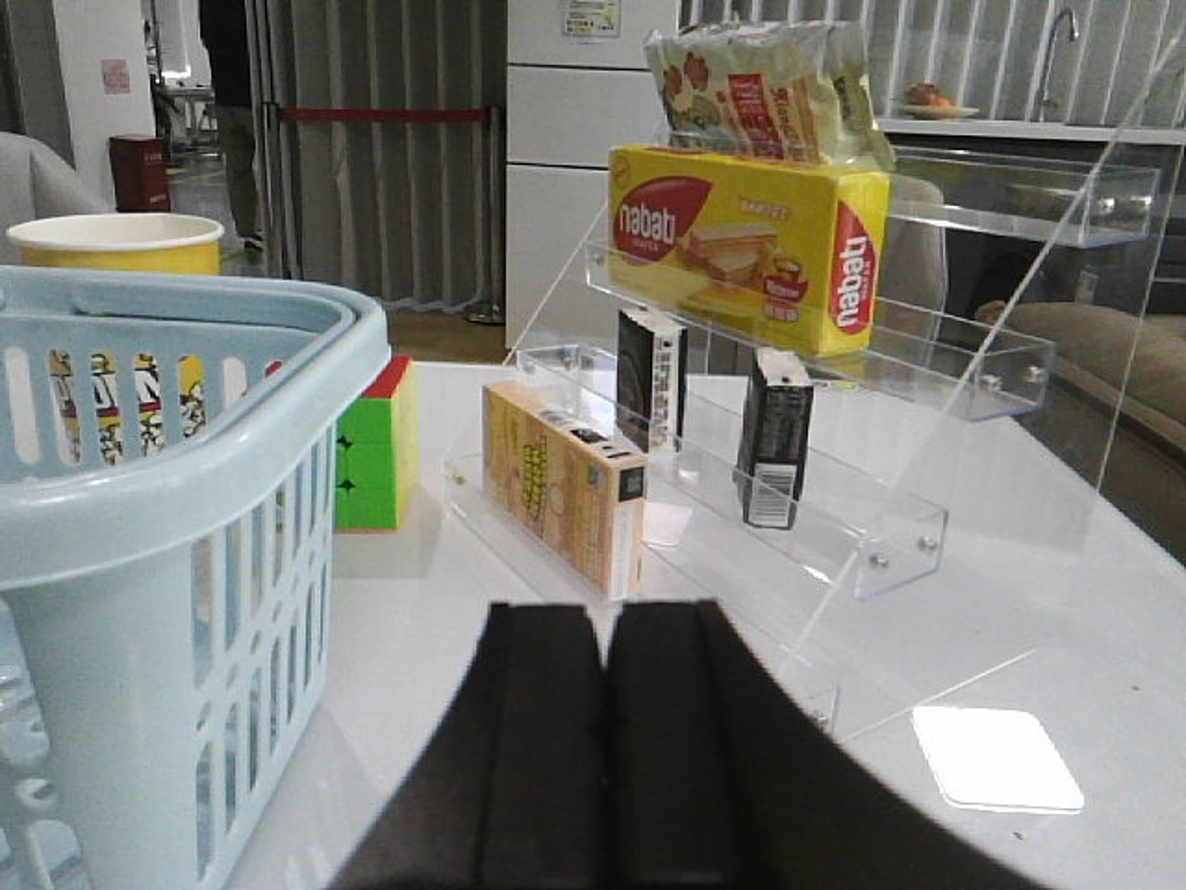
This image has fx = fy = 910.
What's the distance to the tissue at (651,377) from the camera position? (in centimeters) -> 50.0 cm.
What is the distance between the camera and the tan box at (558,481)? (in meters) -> 0.522 m.
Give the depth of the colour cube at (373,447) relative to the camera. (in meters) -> 0.556 m.
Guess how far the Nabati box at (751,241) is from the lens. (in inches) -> 19.1 in.
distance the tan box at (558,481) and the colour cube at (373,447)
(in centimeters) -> 12.0 cm.
